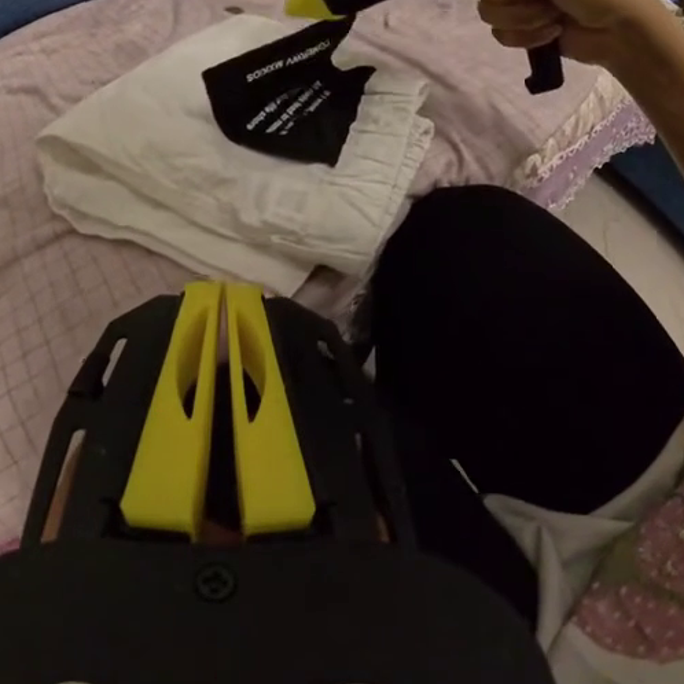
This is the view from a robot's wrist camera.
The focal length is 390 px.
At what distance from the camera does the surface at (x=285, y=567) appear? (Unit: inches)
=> 2.1 in
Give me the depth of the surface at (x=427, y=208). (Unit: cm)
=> 41.4 cm
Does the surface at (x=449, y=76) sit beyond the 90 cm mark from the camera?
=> nope
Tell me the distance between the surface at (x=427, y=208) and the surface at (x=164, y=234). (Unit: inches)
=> 11.1 in
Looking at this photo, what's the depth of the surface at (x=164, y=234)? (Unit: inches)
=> 13.1 in
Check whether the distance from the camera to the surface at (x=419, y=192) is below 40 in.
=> yep
